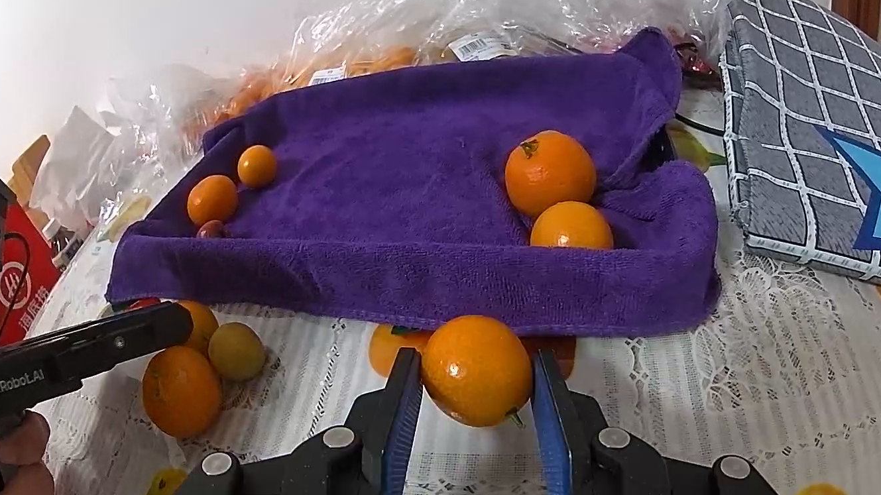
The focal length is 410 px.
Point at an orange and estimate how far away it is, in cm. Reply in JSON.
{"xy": [476, 378], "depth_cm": 10.3}
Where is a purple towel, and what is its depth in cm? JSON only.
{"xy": [402, 230], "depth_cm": 20.8}
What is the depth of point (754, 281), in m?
0.149
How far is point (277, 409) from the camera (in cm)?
14.7
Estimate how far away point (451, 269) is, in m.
0.144
